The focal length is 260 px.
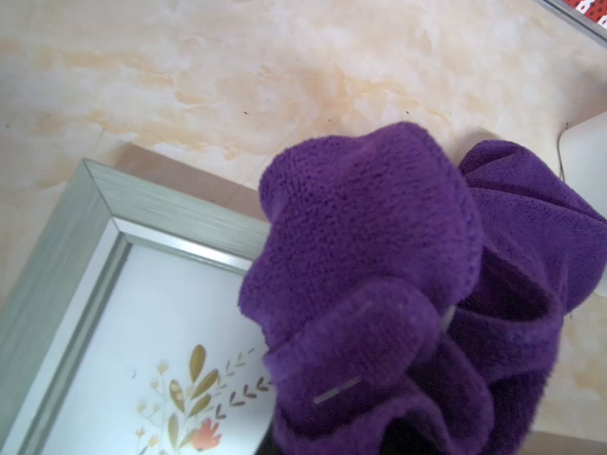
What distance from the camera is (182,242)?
0.128 m

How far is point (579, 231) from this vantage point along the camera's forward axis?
149 mm

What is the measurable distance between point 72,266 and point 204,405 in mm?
82

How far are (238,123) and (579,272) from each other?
230mm

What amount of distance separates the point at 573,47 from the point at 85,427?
1.459ft

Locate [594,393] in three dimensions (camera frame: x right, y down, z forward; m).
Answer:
(0.198, 0.105, 0.163)

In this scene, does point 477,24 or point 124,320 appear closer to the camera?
point 124,320

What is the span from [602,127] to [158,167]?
28.3 cm

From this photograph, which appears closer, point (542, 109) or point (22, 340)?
point (22, 340)

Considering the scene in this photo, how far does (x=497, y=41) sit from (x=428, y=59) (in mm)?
80

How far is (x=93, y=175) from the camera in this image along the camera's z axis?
12.6cm

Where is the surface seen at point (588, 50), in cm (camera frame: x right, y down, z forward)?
(28.7, -16.6, 23.9)

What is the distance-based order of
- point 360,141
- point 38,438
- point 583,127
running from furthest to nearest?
point 583,127 → point 38,438 → point 360,141

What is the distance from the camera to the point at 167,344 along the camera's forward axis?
0.392 ft

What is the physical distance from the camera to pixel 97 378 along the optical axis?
0.113 metres

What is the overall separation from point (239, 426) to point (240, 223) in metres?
0.088

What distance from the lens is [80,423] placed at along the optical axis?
109 millimetres

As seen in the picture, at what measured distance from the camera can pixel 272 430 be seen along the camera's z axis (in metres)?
0.069

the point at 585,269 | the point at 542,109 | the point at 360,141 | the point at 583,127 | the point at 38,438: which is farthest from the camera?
the point at 542,109

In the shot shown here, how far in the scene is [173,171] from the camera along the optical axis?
0.133 meters

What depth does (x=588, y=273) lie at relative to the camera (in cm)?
15.4

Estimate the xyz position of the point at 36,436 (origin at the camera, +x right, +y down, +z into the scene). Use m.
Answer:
(-0.104, 0.076, 0.106)

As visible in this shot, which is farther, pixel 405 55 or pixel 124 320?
pixel 405 55
